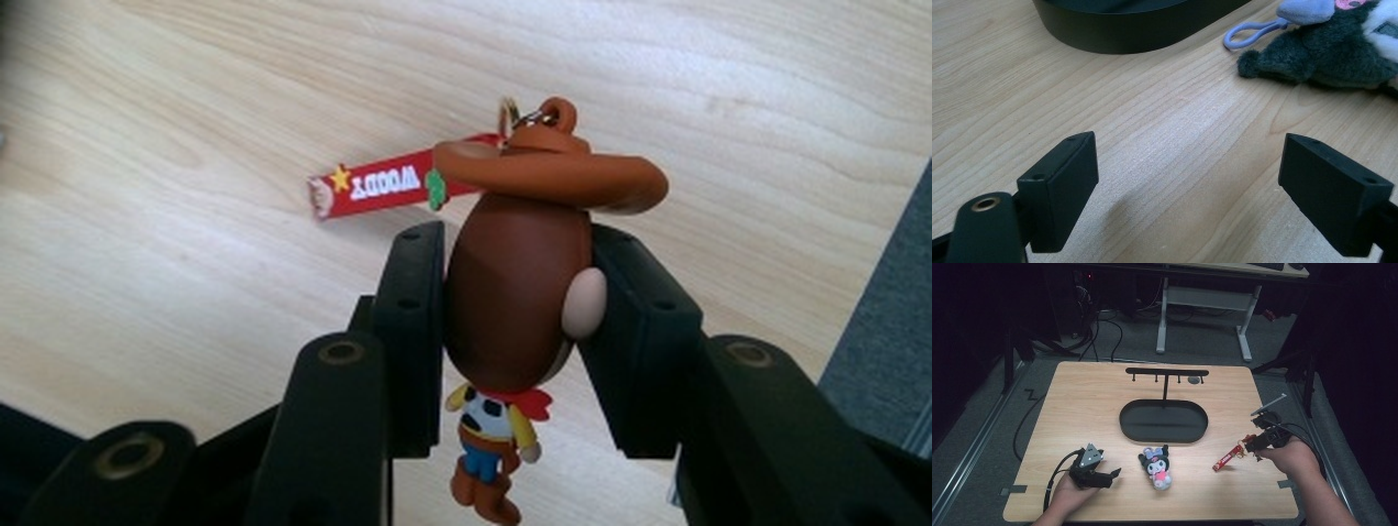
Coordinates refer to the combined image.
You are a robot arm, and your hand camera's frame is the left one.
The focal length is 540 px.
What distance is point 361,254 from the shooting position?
0.229 m

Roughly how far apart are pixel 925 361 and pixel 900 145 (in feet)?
3.134

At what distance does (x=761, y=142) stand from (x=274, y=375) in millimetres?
227

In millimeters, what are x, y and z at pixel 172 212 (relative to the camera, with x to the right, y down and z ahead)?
(-126, -22, 230)

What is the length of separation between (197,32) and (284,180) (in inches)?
2.79

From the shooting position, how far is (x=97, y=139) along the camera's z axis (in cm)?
22.9

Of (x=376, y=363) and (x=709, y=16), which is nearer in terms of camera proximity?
(x=376, y=363)

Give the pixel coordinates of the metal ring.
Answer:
(513, 112)

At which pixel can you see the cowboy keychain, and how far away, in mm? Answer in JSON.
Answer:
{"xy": [513, 286], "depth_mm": 89}

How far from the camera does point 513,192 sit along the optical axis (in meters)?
0.087

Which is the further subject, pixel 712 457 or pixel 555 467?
pixel 555 467

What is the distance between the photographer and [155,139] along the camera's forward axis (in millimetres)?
228

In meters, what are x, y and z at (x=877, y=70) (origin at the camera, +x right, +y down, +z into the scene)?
(0.166, -0.078, 0.213)

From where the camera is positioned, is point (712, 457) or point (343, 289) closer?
point (712, 457)

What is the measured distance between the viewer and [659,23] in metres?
0.215

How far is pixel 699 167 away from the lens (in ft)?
0.722

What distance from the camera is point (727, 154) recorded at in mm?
219

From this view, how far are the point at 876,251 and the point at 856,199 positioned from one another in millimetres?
23

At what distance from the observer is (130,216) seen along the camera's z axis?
23.1 centimetres
